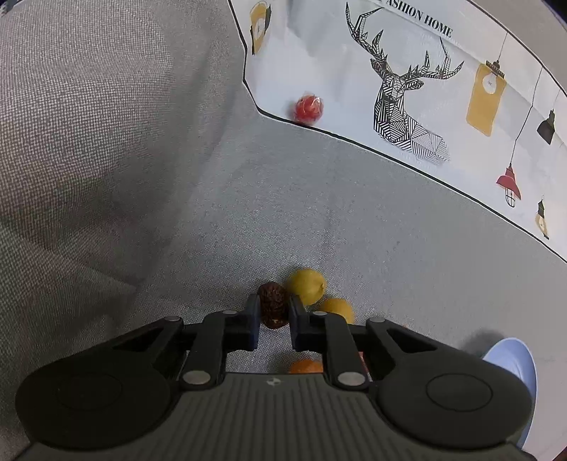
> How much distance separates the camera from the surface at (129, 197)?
0.117 m
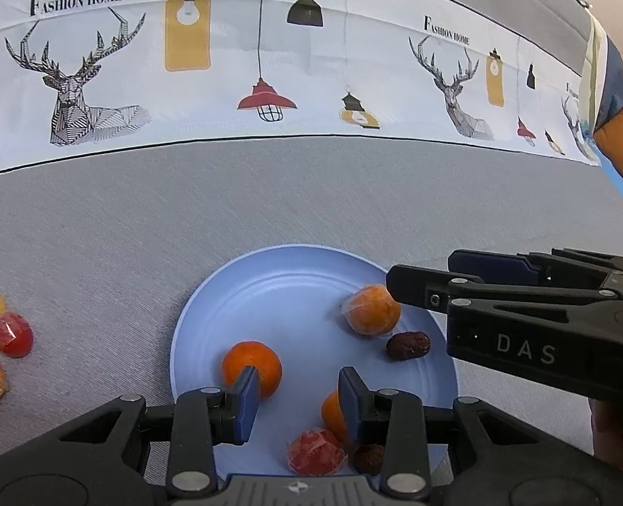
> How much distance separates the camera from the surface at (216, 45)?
0.420 m
